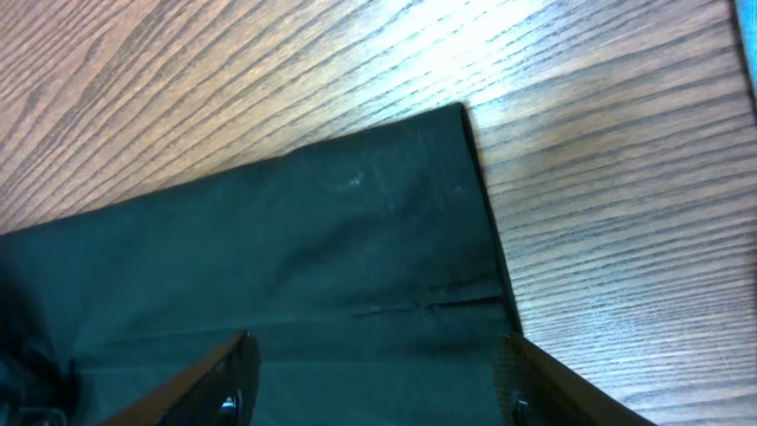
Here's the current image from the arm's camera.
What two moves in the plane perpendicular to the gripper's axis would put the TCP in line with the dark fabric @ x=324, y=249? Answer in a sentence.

The alignment correction needed for the dark fabric @ x=324, y=249 in the gripper's own frame is 3.0 centimetres to the left and 4.0 centimetres down.

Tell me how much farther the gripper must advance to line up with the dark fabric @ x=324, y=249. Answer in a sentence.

Along where the gripper points, the separation between its tips and the dark fabric @ x=324, y=249 is 12.0 centimetres.

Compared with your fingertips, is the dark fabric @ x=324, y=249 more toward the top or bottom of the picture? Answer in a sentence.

The dark fabric @ x=324, y=249 is nearer the top of the picture than the fingertips.

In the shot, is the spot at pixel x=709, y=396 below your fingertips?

Yes.

